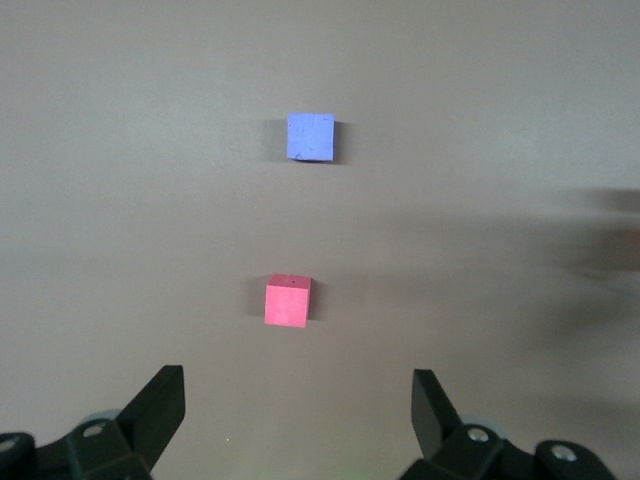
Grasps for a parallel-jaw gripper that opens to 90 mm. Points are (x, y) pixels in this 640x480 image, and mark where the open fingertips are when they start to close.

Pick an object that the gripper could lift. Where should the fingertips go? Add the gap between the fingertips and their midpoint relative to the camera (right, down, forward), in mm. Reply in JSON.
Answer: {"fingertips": [[261, 298], [316, 301]], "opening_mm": 82, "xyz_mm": [-51, 83, 582]}

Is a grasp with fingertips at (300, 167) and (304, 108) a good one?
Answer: Yes

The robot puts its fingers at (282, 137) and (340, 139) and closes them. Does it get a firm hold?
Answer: Yes

